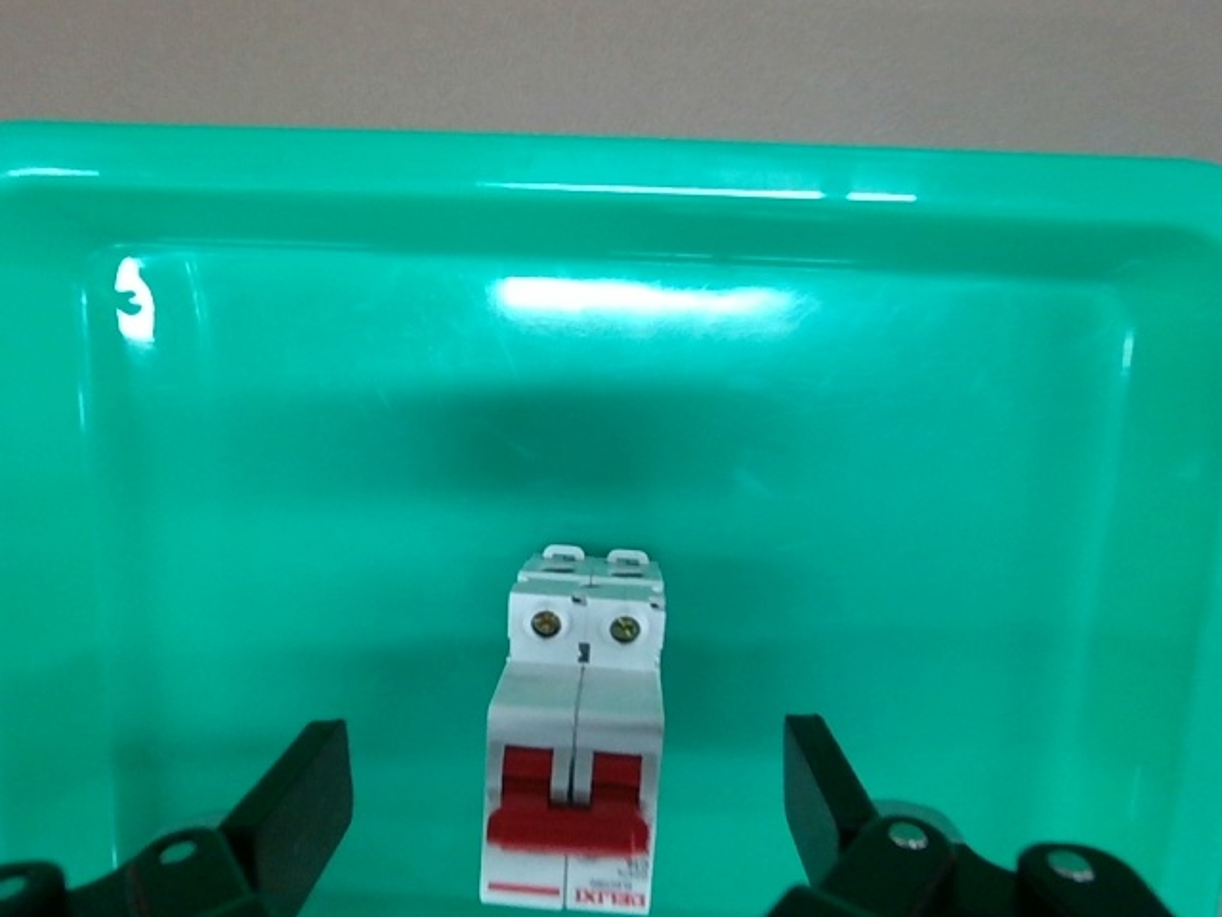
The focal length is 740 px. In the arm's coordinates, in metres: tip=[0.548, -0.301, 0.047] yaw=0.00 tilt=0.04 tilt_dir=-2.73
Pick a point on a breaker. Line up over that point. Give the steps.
Breaker: at (583, 671)
Going straight down, the gripper lands at: (566, 730)
Gap right in the picture ≈ 0.004 m
Gap up in the picture ≈ 0.012 m
Picture right, in the arm's axes = (cos(yaw), sin(yaw)) = (cos(0.00), sin(0.00)) = (1.000, 0.000)
Picture up, in the arm's axes = (-sin(yaw), cos(yaw)) = (0.000, 1.000)
Move = gap right × picture right + gap up × picture up = 0.004 × (1.000, 0.000) + 0.012 × (0.000, 1.000) = (0.004, 0.012) m
Target = tip + move = (0.548, -0.301) + (0.004, 0.012) = (0.552, -0.289) m
Distance to move = √(0.004² + 0.012²) = 0.013 m
Lined up to begin with (within 0.02 m)? 0.013 < 0.02, so yes
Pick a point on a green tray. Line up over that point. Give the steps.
Green tray: at (915, 497)
Going straight down, the gripper lands at: (566, 730)
Gap right in the picture ≈ 0.093 m
Gap up in the picture ≈ 0.043 m
Picture right, in the arm's axes = (cos(yaw), sin(yaw)) = (cos(0.00), sin(0.00)) = (1.000, 0.000)
Picture up, in the arm's axes = (-sin(yaw), cos(yaw)) = (0.000, 1.000)
Move = gap right × picture right + gap up × picture up = 0.093 × (1.000, 0.000) + 0.043 × (0.000, 1.000) = (0.093, 0.043) m
Target = tip + move = (0.548, -0.301) + (0.093, 0.043) = (0.641, -0.258) m
Distance to move = √(0.093² + 0.043²) = 0.102 m
Lined up to begin with (within 0.02 m)? 0.102 ≥ 0.02, so no
